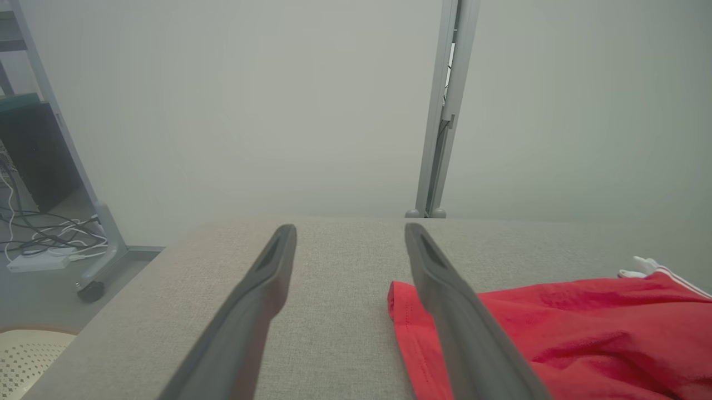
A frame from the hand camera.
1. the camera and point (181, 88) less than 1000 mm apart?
yes
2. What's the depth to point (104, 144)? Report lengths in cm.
72.6 cm
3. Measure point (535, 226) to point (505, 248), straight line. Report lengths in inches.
4.9 in
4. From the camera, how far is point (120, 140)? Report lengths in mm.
720 mm
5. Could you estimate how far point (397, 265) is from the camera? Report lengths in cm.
36.5 cm
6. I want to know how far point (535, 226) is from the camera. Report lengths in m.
0.477 m
